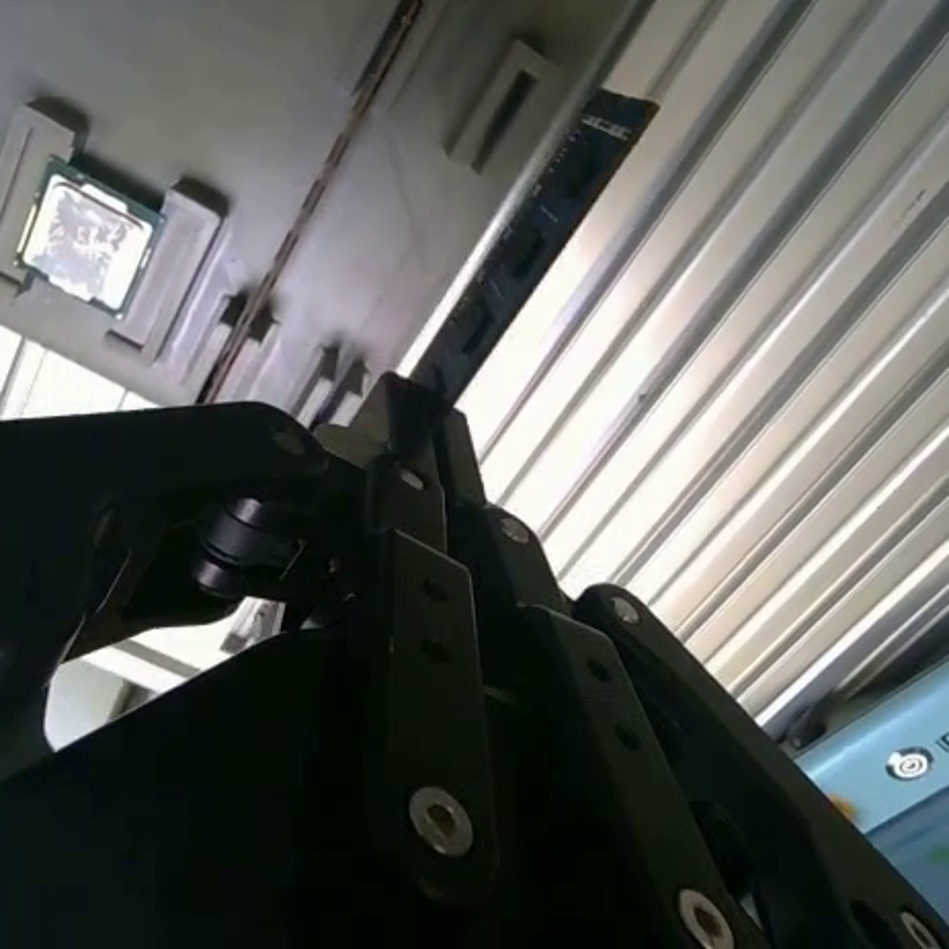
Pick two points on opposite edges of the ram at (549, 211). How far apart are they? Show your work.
Real span ≈ 5.9 cm
Opposite edges: (429, 386), (629, 96)
Span in pixels = √((629 − 429)² + (386 − 96)²) = 352 px
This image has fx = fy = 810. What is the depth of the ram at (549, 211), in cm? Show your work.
Distance from the camera = focal length × real span / span in pixels = 810 × 5.9 / 352 = 13.6 cm
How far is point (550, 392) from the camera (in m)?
0.286
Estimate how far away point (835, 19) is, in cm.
23.1
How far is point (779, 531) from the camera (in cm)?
31.0
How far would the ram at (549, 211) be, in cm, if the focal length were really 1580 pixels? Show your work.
Distance from the camera = focal length × real span / span in pixels = 1580 × 5.9 / 352 = 26.5 cm
